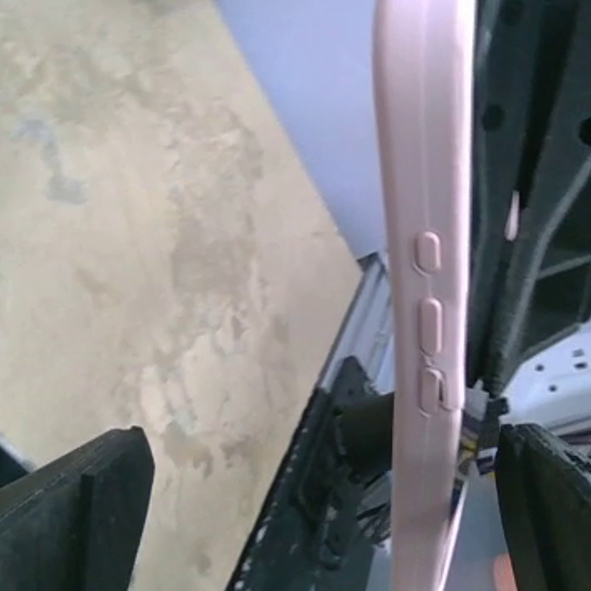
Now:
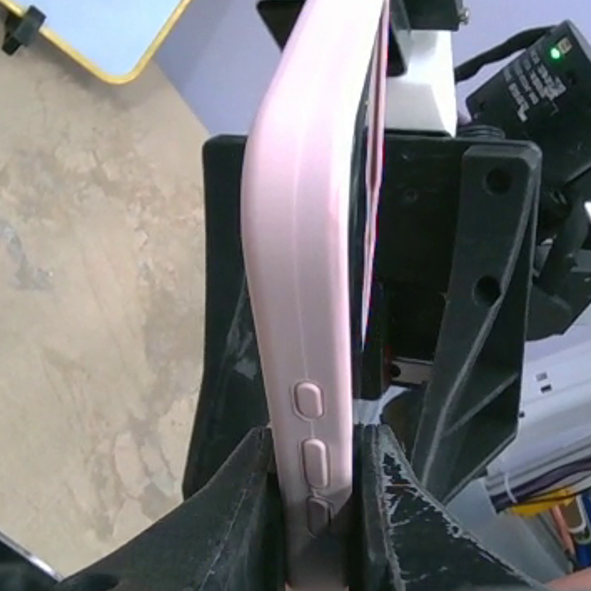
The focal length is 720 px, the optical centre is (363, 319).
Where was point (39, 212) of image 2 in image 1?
[74, 116]
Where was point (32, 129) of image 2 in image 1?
[70, 23]
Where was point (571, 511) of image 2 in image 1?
hidden
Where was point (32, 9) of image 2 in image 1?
out of view
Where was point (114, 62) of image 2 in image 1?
out of view
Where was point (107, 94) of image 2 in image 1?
out of view
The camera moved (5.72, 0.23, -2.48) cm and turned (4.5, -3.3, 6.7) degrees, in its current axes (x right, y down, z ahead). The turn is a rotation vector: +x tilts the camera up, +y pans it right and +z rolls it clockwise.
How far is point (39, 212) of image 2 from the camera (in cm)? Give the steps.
Match in image 1: (74, 116)
Lens distortion: small
Without the rotation = (74, 116) rotated by (-4.5, 3.3, -6.7) degrees = (108, 211)
Disparity in x = 108 − 39 = 69 px
Pixels from centre = 108 − 363 = -255 px
Depth = (focal length × move right − pixels from centre × move ahead) ÷ disparity = (720 × 5.72 − (-255) × (-2.48)) ÷ 69 = (4118.4 − 632.4) ÷ 69 = 3486 ÷ 69 = 50.5 cm
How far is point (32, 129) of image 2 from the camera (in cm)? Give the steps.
Match in image 1: (70, 23)
Lens distortion: small
Without the rotation = (70, 23) rotated by (-4.5, 3.3, -6.7) degrees = (97, 124)
Disparity in x = 97 − 32 = 65 px
Pixels from centre = 97 − 363 = -266 px
Depth = (focal length × move right − pixels from centre × move ahead) ÷ disparity = (720 × 5.72 − (-266) × (-2.48)) ÷ 65 = (4118.4 − 659.68) ÷ 65 = 3458.72 ÷ 65 = 53.2 cm
